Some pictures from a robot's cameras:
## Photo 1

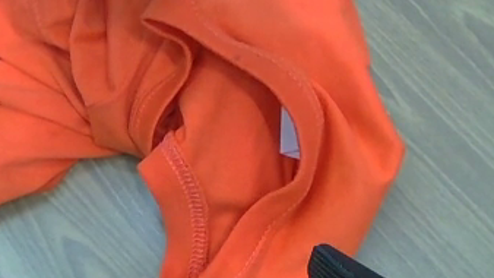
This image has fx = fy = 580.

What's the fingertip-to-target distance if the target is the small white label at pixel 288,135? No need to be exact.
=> 17cm
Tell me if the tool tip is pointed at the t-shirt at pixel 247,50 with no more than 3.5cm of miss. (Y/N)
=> N
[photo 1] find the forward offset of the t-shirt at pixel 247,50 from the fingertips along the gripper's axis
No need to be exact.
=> 15cm
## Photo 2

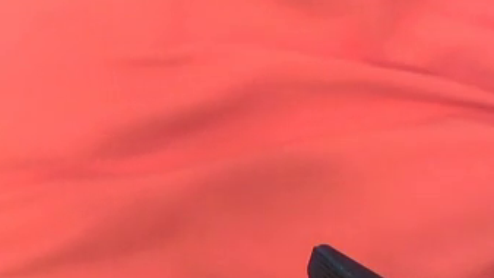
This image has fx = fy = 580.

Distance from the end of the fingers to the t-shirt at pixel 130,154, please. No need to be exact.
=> 15cm
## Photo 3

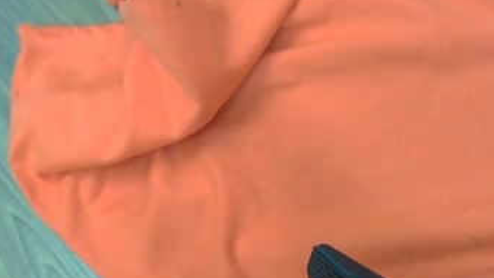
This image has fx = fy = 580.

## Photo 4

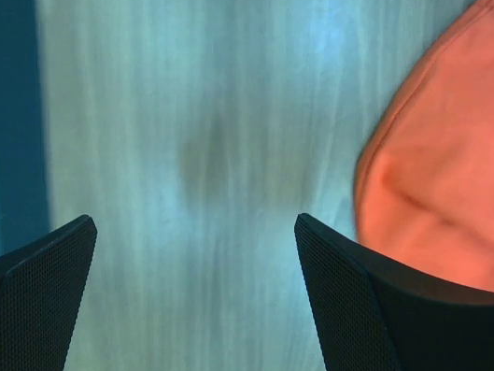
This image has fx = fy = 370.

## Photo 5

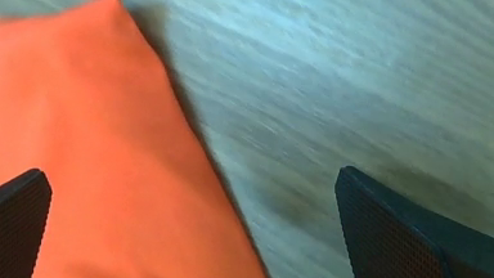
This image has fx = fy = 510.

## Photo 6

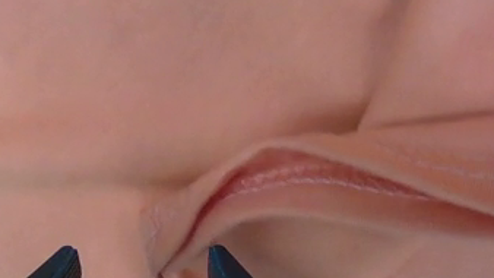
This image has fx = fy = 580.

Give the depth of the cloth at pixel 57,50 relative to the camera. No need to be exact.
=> 17cm
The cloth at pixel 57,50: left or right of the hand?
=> left
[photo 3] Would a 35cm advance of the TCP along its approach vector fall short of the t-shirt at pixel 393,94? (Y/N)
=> N
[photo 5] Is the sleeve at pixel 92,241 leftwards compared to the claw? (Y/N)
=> Y
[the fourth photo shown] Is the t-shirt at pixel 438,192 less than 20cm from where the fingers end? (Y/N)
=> Y
